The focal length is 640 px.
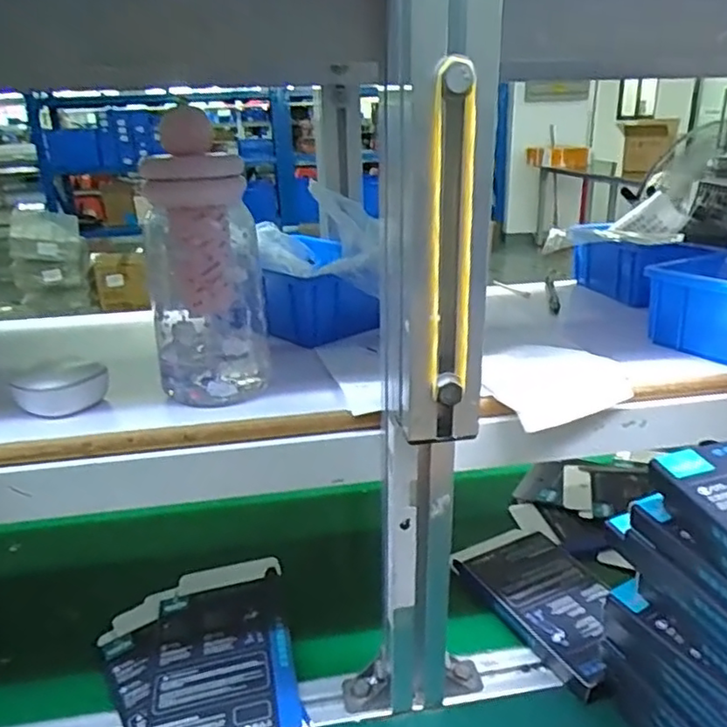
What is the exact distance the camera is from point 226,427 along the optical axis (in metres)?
0.422

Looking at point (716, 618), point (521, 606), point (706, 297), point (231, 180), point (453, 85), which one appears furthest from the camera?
point (521, 606)

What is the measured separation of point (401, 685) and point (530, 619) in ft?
0.436

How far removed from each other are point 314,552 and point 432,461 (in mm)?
390

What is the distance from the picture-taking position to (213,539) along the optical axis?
69.2cm

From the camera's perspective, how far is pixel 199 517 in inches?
26.75

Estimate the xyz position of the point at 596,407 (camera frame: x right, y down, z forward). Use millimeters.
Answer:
(163, 31, 447)

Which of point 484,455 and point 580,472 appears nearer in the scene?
point 484,455

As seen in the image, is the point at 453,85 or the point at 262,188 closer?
the point at 453,85

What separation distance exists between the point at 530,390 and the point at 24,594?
51.8 cm

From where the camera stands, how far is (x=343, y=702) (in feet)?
1.590

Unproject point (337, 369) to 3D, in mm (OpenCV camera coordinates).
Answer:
(-23, 5, 574)

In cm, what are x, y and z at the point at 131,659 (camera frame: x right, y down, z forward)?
(-18.9, 24.1, 52.1)

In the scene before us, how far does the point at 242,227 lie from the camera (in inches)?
17.86

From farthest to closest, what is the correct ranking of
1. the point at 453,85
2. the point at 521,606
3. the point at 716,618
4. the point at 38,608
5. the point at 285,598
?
the point at 285,598
the point at 38,608
the point at 521,606
the point at 716,618
the point at 453,85

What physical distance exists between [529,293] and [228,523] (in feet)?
1.371

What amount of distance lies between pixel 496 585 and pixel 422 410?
1.007ft

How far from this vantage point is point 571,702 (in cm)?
48.7

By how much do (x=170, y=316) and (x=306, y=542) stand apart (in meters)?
0.366

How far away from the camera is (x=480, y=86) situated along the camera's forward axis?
0.943 feet

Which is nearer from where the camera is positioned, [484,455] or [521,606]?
[484,455]

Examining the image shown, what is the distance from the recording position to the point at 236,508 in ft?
2.269

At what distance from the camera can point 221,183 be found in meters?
0.438
